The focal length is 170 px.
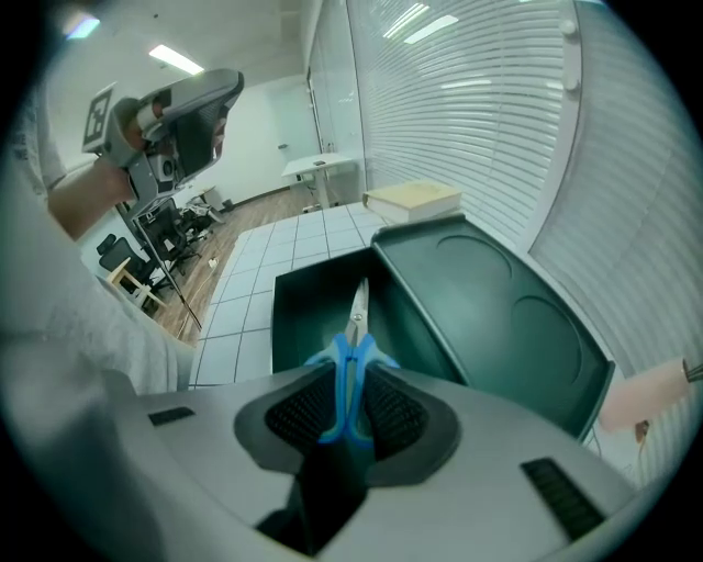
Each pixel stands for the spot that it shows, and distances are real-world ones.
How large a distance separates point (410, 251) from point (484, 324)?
95 mm

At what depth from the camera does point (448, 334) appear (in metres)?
0.101

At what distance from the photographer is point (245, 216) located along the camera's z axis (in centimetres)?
305.9

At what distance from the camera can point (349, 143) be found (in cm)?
115.7

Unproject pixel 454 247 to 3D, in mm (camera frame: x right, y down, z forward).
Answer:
(109, -38, 161)

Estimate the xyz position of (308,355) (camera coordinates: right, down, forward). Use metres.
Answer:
(-0.049, 0.080, 0.169)

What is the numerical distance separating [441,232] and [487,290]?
0.299 feet

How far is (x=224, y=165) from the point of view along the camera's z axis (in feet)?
9.516

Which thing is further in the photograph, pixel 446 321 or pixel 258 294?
pixel 258 294

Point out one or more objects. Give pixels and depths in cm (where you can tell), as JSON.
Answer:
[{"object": "blue-handled scissors", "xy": [348, 369]}, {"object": "flat beige box", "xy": [411, 199], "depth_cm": 32.0}, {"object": "dark green box", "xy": [302, 319], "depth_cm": 19.9}]

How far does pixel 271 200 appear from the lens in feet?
11.485

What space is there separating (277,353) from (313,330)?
66 mm

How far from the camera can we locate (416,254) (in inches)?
6.25

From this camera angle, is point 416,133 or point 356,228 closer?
point 356,228

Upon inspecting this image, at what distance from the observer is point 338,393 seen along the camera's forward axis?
0.079 m

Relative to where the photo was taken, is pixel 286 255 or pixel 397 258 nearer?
pixel 397 258

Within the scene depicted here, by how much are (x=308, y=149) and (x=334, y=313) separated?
4514 mm

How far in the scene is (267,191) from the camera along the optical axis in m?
3.704
